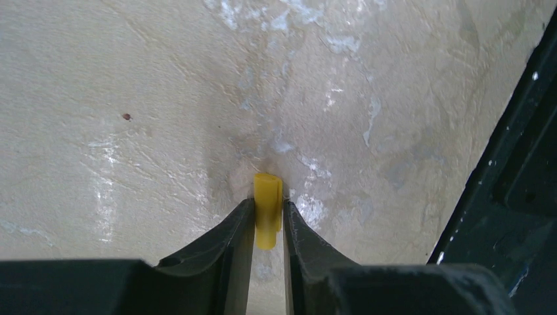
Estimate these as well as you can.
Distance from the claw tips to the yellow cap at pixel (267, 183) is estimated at 0.014 meters.
